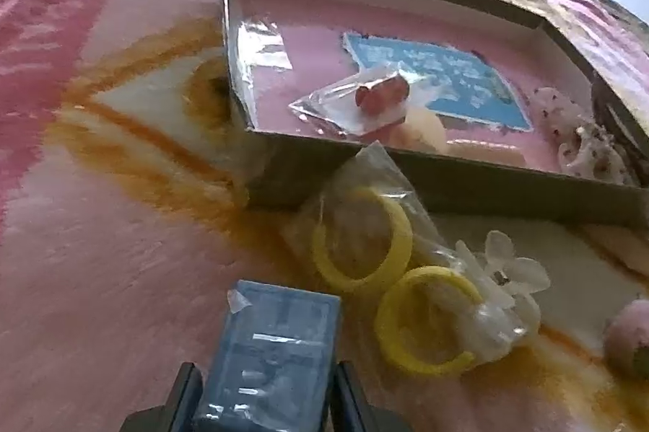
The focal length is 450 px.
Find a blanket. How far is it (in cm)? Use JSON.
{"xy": [21, 228], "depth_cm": 16.0}
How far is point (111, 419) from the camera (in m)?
0.13
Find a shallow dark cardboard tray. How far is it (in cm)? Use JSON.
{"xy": [294, 166], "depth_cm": 16.0}
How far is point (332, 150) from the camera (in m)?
0.15
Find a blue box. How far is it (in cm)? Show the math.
Pixel: (266, 391)
Opposite edges: (215, 359), (329, 378)
Apparent span = √((329 − 215)² + (378 − 359)²) = 116 px
Physical span ≈ 2.8 cm
Distance = focal length × physical span ÷ apparent span = 450 × 2.8 ÷ 116 = 10.9 cm
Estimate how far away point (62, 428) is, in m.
0.12
